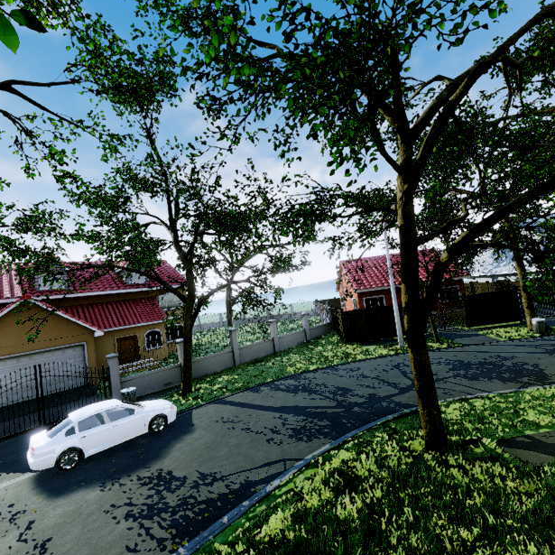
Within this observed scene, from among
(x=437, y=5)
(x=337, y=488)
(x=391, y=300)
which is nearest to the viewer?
(x=437, y=5)

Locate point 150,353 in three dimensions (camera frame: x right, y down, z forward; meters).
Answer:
(-10.41, 6.25, 23.85)

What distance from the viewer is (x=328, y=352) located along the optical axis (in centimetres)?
2009

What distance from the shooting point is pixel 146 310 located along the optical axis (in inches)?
978

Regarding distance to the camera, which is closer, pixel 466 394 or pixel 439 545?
pixel 439 545

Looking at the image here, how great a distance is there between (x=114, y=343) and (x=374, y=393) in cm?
1941

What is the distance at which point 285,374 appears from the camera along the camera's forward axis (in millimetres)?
16262

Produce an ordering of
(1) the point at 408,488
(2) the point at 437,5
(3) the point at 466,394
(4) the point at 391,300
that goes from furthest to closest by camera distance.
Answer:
(4) the point at 391,300 > (3) the point at 466,394 > (1) the point at 408,488 > (2) the point at 437,5

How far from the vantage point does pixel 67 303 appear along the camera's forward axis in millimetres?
22327

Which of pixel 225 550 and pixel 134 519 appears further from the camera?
pixel 134 519

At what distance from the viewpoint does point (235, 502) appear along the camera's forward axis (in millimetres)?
6704

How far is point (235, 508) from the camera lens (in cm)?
651

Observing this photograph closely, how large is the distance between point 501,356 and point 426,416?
34.1 ft

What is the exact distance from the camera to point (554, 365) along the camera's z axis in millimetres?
12203

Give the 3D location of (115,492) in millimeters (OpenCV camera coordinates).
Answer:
(-4240, 5661, 7665)

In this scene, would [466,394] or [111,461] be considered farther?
[466,394]

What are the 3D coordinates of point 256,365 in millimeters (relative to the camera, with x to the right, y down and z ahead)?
(-1327, 5722, 18821)

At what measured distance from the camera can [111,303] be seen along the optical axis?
24.2 meters

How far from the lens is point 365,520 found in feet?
18.4

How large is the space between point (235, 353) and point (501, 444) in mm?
15087

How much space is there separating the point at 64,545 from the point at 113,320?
61.3 ft

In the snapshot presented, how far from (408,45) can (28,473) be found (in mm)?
15012

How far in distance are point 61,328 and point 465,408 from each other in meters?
20.4
